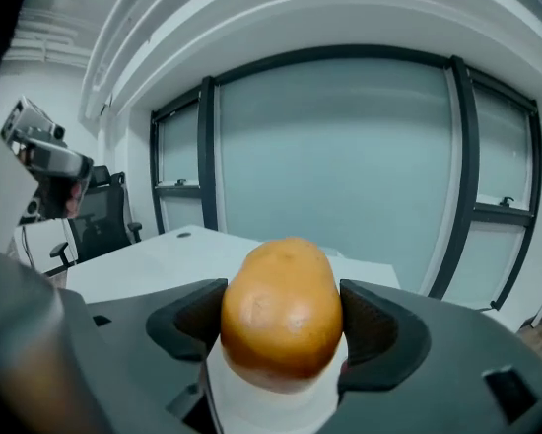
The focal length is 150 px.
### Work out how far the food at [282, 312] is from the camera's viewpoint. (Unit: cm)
6.2 centimetres

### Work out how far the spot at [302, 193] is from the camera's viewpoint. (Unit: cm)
90.5 centimetres

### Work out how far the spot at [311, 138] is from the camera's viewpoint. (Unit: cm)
78.5 centimetres

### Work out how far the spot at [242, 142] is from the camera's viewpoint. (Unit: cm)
97.9 centimetres

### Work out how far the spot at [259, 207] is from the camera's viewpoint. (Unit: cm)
106.0 centimetres

